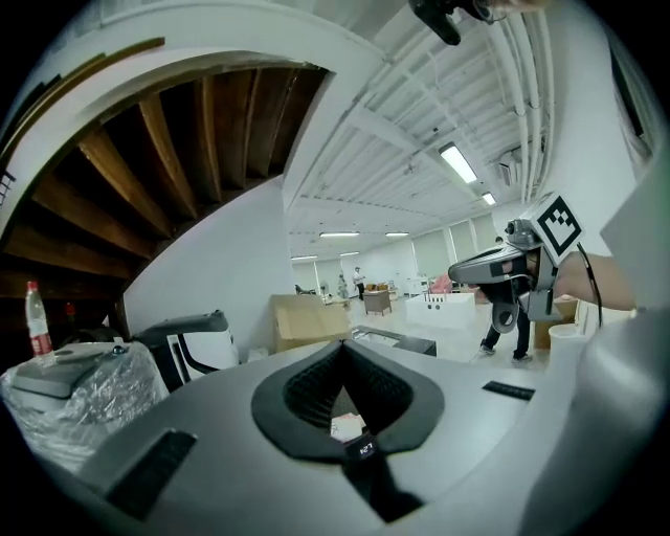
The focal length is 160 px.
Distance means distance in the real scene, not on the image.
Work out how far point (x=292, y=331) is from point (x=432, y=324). 324 cm
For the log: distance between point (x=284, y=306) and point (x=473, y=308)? 363 cm
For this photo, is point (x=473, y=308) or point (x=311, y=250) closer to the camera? Point (x=473, y=308)
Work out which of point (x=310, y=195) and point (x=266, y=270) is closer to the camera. Point (x=266, y=270)
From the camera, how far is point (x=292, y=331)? 98 cm
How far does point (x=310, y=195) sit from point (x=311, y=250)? 291 cm
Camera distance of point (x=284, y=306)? 145 cm
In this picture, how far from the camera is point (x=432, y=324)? 299 cm
